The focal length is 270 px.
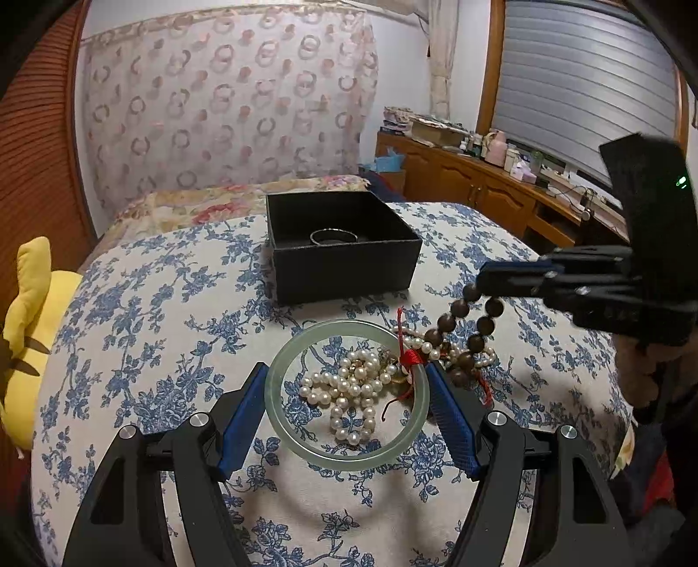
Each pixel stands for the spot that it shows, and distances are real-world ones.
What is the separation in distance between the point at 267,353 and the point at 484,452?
0.164m

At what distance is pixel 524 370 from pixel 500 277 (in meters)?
0.112

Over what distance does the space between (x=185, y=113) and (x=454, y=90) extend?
208.1 centimetres

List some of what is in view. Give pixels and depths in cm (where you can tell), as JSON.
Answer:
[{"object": "pink ring-patterned cloth", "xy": [227, 100]}, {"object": "square black box", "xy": [345, 271], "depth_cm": 22.4}, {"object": "smooth jade bangle", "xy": [306, 441]}, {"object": "closed roller shutter", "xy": [585, 79]}, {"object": "low wooden cabinet", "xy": [471, 188], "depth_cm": 140.4}, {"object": "yellow soft toy", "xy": [33, 305]}]

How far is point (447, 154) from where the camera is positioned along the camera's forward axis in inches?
58.06

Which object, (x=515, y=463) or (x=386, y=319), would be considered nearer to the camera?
(x=515, y=463)

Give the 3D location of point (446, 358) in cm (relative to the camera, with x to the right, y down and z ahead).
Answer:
(7.3, 4.6, 18.9)

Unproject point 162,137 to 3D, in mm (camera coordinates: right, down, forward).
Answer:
(-1329, -1140, 1314)

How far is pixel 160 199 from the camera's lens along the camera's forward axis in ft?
3.315

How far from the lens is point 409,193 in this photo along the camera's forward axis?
189.9 cm

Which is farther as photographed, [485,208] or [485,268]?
[485,208]

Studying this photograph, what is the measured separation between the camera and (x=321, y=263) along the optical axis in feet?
0.692

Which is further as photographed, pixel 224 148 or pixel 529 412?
pixel 224 148

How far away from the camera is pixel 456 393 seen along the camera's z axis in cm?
8.8

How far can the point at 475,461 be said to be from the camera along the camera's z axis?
0.060 m

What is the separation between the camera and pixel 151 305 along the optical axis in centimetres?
21.0

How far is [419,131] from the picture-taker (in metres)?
1.650

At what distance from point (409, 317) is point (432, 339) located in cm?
5.2
